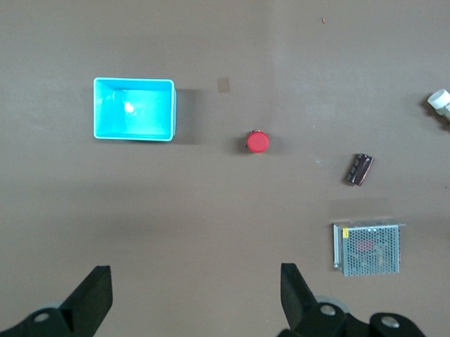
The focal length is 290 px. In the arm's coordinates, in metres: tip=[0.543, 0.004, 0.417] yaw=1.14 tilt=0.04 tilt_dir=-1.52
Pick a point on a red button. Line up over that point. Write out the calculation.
Red button: at (258, 140)
Where the gripper would land: (218, 170)
Error right in the image ≈ 0.074 m
Error up in the image ≈ 0.062 m
Image right, in the arm's axes = (cos(yaw), sin(yaw)) = (cos(1.14), sin(1.14)) = (0.418, 0.909)
Image up, in the arm's axes = (-sin(yaw), cos(yaw)) = (-0.909, 0.418)
Move = error right · image right + error up · image up = 0.074 · (0.418, 0.909) + 0.062 · (-0.909, 0.418) = (-0.025, 0.093) m
New position = tip + move = (0.543, 0.004) + (-0.025, 0.093) = (0.518, 0.097) m
Distance to move = √((-0.025)² + 0.093²) = 0.096 m
Lined up to begin with (within 0.02 m)? 0.096 ≥ 0.02, so no
